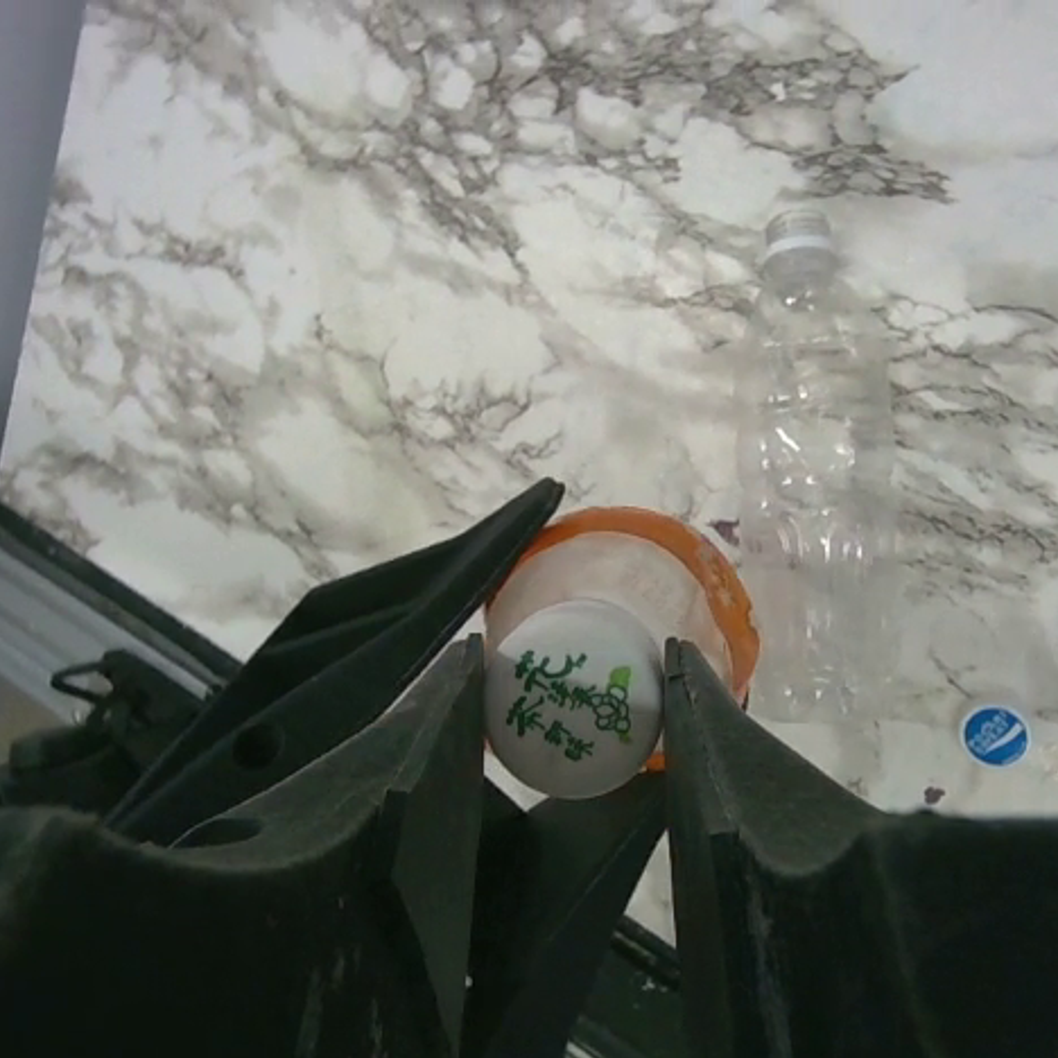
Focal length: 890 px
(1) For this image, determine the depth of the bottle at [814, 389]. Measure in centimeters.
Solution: The depth is 39.8 cm.
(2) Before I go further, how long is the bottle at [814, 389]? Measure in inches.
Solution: It's 8.9 in long.
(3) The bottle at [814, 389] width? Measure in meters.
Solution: About 0.069 m across.
